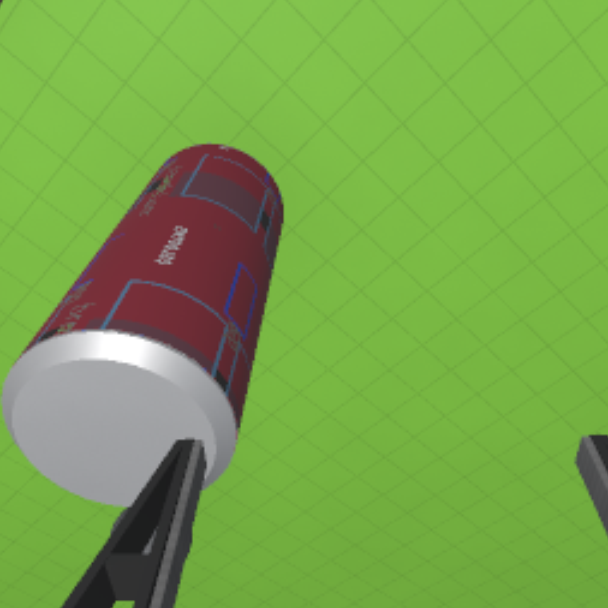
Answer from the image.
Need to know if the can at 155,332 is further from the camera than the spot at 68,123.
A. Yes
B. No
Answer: B.
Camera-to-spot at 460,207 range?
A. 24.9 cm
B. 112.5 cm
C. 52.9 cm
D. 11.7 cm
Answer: A.
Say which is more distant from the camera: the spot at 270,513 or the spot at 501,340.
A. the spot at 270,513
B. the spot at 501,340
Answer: A.
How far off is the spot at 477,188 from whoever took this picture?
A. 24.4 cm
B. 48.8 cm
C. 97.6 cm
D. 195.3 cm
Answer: A.
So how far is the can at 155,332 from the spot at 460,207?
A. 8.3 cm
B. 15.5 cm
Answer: B.
